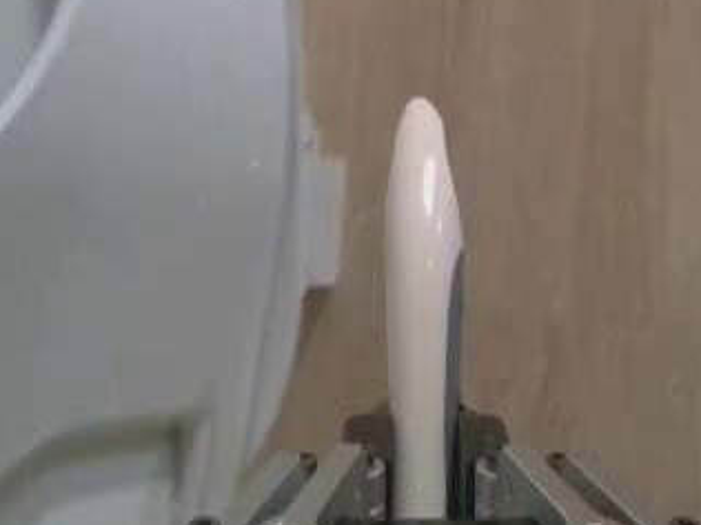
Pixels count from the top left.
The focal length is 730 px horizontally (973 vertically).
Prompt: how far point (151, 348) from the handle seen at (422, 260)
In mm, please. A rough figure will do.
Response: 119 mm

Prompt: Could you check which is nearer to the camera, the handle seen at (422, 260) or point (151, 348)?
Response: The handle seen at (422, 260)

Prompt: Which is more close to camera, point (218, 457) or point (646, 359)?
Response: Point (218, 457)

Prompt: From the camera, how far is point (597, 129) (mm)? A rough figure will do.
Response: 520 mm

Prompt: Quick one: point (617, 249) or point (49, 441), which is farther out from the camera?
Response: Point (617, 249)

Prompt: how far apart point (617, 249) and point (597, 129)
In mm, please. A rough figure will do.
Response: 68 mm

